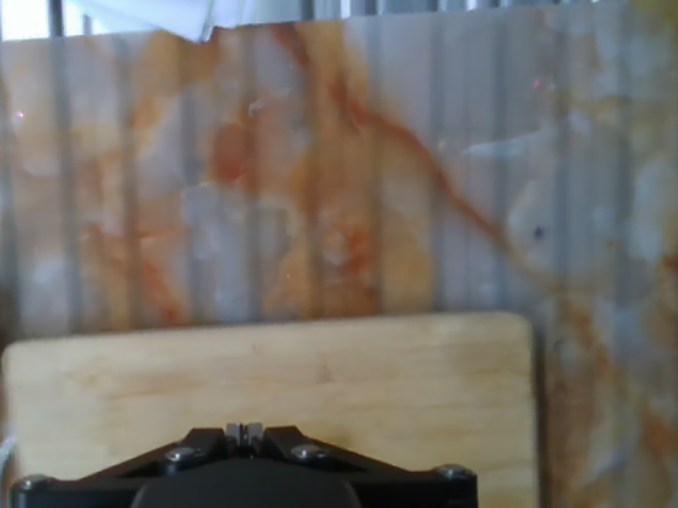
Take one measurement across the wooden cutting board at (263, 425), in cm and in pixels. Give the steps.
Actual size ≈ 33.2 cm
Opposite edges: (15, 433), (534, 417)
Apparent size = sqrt((534 - 15)^2 + (433 - 417)^2) = 519 px
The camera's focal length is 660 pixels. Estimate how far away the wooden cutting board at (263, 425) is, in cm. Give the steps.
Depth = focal length * actual size / apparent size = 660 * 33.2 / 519 = 42.2 cm
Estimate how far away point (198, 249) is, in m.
0.428
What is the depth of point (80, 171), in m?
0.423
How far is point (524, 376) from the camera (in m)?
0.419
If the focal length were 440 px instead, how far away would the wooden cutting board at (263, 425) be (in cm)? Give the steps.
Depth = focal length * actual size / apparent size = 440 * 33.2 / 519 = 28.1 cm
